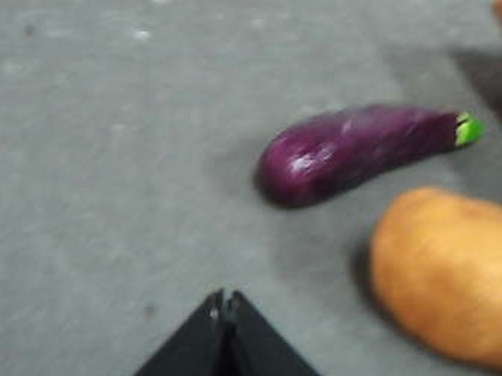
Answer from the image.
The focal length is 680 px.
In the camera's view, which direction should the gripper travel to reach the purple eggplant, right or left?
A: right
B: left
A
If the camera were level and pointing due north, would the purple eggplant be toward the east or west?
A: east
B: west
A
